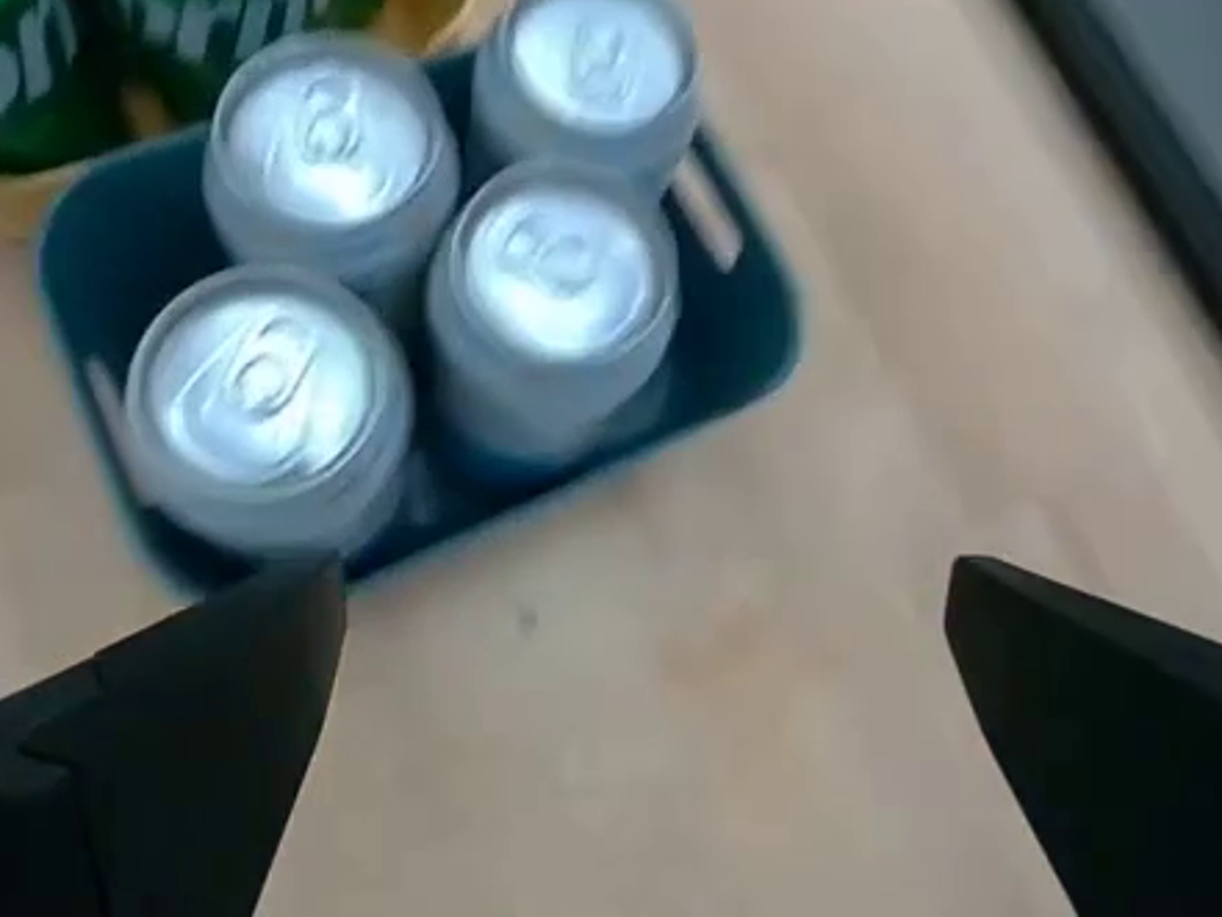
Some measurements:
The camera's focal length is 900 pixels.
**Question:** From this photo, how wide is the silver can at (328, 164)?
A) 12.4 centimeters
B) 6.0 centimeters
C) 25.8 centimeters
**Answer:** B

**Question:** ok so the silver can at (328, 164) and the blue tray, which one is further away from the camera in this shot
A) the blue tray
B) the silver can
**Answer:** A

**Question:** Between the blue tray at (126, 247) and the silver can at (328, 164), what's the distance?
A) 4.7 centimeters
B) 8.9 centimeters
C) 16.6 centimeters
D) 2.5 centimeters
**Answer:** B

